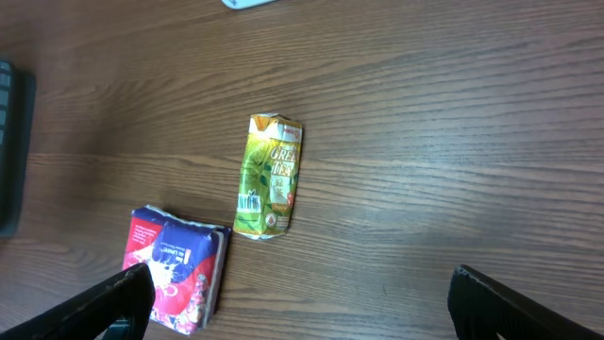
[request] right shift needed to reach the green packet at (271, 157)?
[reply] Nope.
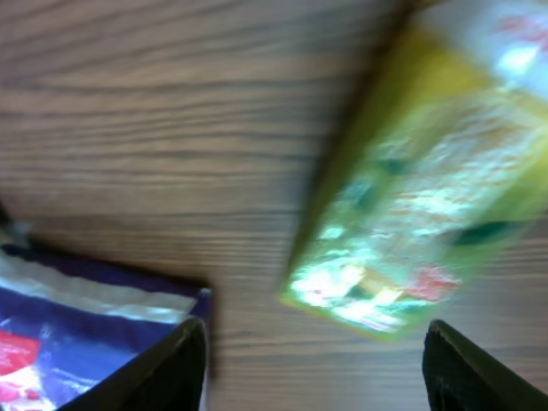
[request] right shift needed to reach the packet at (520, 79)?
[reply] Yep.
